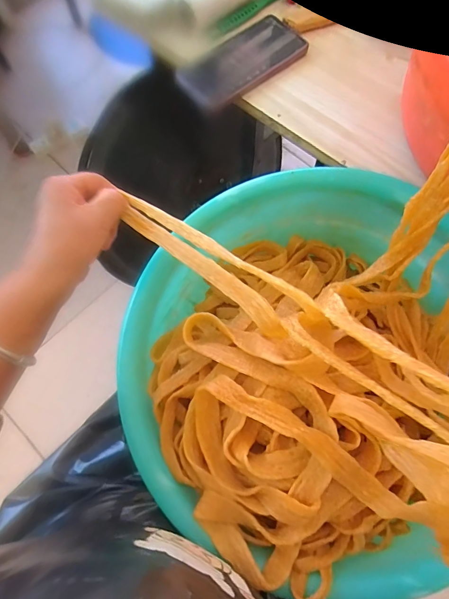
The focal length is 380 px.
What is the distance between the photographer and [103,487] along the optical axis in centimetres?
42.8

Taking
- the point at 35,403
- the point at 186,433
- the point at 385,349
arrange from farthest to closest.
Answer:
the point at 35,403 > the point at 186,433 > the point at 385,349

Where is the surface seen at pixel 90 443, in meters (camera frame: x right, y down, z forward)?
(-0.168, 0.181, 0.472)

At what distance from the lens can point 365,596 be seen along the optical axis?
1.116 ft

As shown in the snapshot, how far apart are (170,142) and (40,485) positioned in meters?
0.64

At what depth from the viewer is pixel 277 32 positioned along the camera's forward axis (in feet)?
1.63

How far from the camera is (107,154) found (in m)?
0.74

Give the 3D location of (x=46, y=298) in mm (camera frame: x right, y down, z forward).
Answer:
(-148, -1, 312)

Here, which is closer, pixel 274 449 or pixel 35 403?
pixel 274 449

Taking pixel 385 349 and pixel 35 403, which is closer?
pixel 385 349

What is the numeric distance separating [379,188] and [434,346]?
0.615 ft

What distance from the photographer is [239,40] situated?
0.48 meters

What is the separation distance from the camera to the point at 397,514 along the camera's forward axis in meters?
0.32

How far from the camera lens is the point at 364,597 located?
340 millimetres

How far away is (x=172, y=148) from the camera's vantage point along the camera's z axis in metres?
0.77

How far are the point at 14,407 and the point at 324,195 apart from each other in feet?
3.38

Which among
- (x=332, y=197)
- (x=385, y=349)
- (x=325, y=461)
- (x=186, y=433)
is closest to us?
(x=385, y=349)

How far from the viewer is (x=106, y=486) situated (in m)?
0.43

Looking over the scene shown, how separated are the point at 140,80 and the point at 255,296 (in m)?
0.58

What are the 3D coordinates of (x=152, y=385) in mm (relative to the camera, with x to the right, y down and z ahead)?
(-80, 96, 415)

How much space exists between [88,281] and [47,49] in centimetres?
123.2

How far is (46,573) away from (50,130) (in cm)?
140.8

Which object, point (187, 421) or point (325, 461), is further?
point (187, 421)
